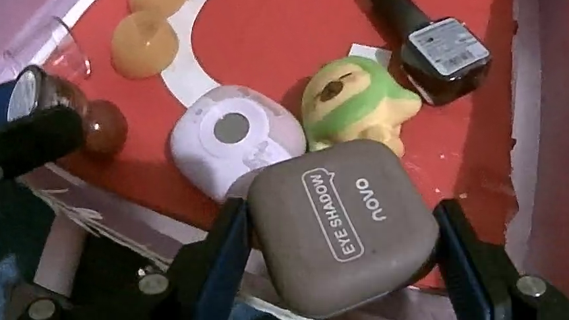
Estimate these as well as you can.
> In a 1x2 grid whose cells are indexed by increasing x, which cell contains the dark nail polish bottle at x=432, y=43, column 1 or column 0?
column 1
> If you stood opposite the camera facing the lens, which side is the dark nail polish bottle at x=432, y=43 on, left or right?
left
